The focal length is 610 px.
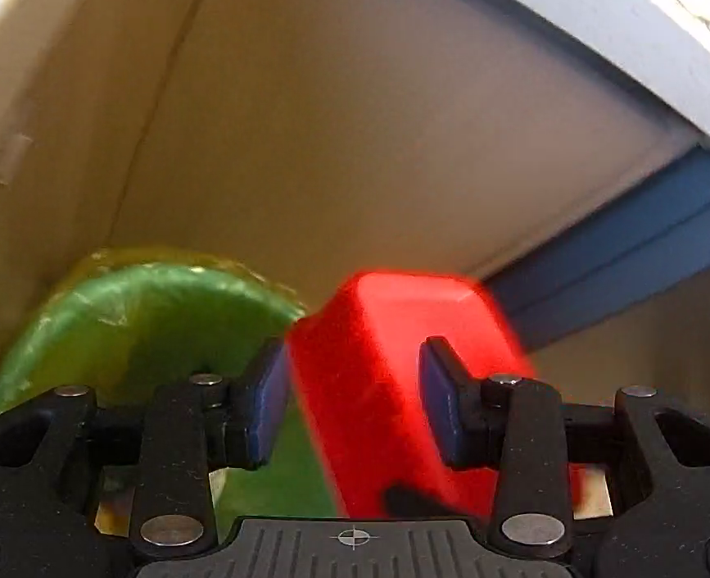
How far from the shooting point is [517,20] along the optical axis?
1.082 feet

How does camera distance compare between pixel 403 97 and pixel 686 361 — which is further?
pixel 686 361

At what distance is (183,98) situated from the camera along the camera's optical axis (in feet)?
1.359

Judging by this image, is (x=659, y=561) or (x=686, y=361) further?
(x=686, y=361)

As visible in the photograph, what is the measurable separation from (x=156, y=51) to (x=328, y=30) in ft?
0.382

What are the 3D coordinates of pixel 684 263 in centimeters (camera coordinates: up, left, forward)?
(1.4, -28.3, 47.3)

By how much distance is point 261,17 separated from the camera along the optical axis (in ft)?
1.129

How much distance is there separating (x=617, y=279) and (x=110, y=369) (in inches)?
17.58

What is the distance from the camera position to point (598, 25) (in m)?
0.313

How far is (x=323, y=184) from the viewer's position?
0.498 metres

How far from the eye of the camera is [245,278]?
0.456m

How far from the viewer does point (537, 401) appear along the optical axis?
9.7 centimetres

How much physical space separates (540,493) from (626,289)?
0.511 meters

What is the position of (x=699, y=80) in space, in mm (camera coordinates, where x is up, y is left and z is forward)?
(130, -229, 340)

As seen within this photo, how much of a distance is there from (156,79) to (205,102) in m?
0.041

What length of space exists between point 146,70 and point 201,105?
0.054 metres

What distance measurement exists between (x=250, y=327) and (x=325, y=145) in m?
0.150

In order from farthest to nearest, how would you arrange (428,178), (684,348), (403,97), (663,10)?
(684,348) → (428,178) → (403,97) → (663,10)

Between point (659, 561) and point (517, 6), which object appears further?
point (517, 6)

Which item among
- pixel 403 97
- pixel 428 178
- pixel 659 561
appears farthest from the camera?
pixel 428 178

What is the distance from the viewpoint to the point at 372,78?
1.265ft

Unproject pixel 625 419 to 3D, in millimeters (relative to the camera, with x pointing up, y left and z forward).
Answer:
(-22, -42, 89)

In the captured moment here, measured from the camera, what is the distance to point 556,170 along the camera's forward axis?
17.98 inches
